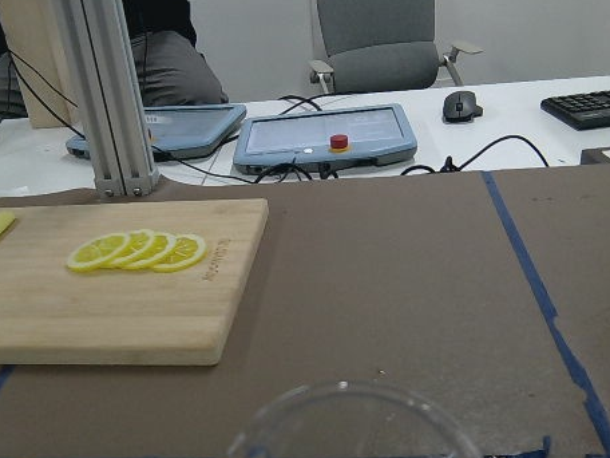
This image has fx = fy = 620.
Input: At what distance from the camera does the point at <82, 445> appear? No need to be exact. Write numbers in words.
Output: Thirty-eight centimetres
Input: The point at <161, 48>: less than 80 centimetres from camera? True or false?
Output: False
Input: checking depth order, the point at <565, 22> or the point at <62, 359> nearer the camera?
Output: The point at <62, 359>
